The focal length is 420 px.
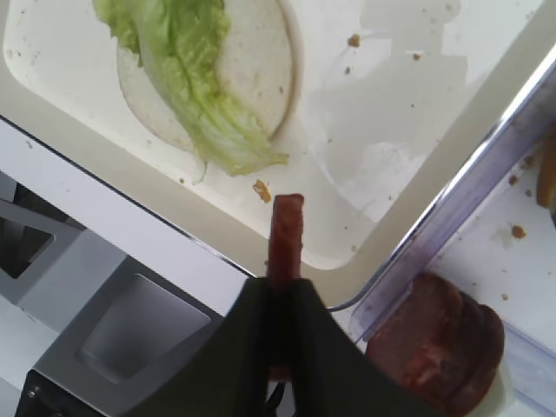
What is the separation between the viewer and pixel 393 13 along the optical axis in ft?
0.599

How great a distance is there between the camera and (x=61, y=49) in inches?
9.24

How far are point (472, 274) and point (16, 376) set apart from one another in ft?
1.658

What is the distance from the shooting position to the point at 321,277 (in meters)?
0.236

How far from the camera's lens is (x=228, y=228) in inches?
9.39

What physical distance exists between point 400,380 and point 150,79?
176 mm

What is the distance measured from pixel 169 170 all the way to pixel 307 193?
0.082m

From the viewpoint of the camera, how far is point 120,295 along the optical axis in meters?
0.470

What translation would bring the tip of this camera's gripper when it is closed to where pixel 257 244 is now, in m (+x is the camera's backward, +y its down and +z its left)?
(-0.119, -0.005, 0.013)

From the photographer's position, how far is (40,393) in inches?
12.15

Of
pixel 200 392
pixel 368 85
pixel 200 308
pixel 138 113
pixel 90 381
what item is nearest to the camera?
pixel 200 392

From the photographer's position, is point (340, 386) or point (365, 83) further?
point (365, 83)

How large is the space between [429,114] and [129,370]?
1.286ft

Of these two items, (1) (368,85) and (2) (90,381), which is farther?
(2) (90,381)

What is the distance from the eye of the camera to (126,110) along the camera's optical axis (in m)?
0.237

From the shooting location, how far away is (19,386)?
488 mm

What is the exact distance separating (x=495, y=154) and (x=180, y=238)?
0.590ft

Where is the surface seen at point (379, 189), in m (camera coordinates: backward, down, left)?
(-0.213, -0.003, -0.050)

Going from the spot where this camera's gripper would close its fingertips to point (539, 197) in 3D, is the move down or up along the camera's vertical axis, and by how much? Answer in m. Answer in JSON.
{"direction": "up", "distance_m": 0.032}

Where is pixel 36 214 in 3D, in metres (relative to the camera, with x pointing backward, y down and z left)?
(-0.476, 0.021, 0.271)

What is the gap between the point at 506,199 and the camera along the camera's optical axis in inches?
7.84

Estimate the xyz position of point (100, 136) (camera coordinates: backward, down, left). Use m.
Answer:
(-0.247, -0.034, 0.104)

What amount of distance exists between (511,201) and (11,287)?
0.458 m

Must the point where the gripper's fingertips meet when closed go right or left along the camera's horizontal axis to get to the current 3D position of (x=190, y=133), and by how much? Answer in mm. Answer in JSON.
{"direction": "left", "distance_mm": 43}

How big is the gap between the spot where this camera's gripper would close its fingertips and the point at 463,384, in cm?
10.8

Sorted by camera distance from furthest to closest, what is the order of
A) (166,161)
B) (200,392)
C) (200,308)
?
(200,308) > (166,161) > (200,392)
